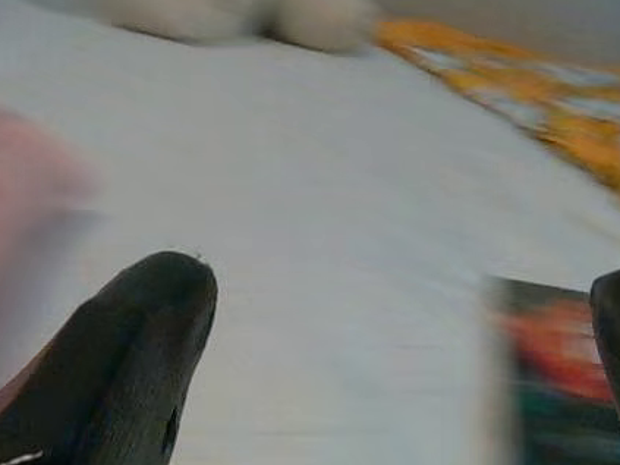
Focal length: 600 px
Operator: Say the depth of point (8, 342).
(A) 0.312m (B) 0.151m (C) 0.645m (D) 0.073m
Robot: (A) 0.312m
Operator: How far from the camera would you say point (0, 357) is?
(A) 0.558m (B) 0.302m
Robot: (B) 0.302m
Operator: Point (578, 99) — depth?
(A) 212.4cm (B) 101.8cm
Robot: (B) 101.8cm
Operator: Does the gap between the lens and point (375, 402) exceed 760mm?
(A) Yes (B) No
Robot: (B) No
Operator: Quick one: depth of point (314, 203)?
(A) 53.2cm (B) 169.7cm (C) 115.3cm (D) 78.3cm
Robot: (A) 53.2cm
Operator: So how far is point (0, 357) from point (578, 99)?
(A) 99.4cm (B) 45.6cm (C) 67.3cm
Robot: (A) 99.4cm
